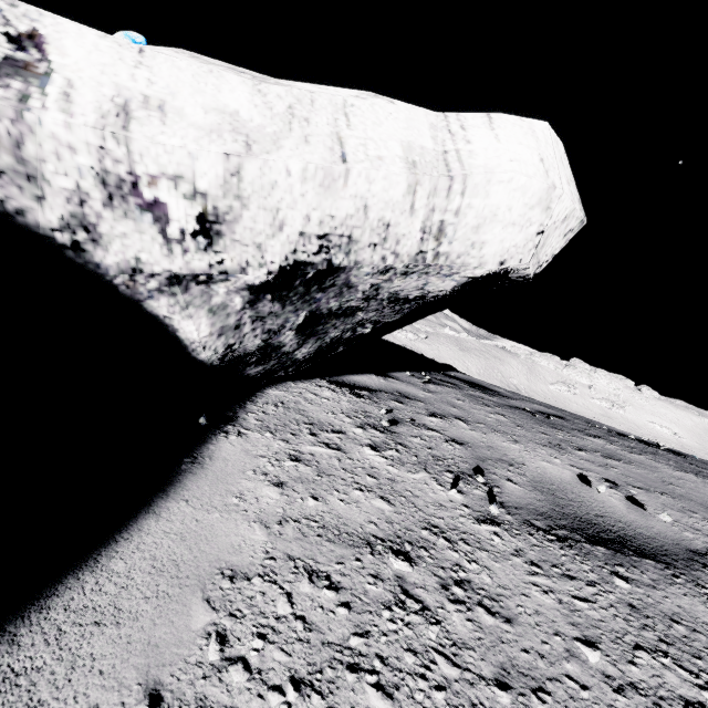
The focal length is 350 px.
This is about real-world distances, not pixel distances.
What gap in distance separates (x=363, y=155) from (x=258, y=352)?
145cm

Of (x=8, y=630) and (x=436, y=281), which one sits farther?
(x=436, y=281)

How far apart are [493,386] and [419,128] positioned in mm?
4682

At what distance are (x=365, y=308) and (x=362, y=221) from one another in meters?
0.75

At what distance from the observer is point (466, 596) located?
1.25m

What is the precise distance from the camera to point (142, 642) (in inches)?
35.3

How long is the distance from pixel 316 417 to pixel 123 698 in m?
1.83

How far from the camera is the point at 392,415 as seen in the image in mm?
2943

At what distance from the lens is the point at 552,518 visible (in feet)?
6.16

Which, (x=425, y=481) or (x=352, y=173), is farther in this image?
(x=425, y=481)

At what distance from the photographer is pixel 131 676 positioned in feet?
2.69

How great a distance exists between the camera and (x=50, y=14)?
5.20ft

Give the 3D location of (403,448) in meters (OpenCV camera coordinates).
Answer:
(0.33, 0.63, 2.35)

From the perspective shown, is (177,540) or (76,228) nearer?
(177,540)

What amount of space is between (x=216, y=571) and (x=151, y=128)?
181 centimetres

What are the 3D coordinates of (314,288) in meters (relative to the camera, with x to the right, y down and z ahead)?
(-0.25, -0.42, 2.23)

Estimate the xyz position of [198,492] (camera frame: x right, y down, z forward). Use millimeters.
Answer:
(-657, 587, 1496)

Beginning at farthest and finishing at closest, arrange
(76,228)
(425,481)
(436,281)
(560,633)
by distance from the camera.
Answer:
(436,281) > (425,481) > (76,228) > (560,633)

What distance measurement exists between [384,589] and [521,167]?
2257 millimetres

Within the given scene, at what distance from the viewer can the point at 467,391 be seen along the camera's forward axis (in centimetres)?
484

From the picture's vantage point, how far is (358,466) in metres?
2.00

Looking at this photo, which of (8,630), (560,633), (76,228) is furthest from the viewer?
(76,228)

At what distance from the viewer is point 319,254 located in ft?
6.77
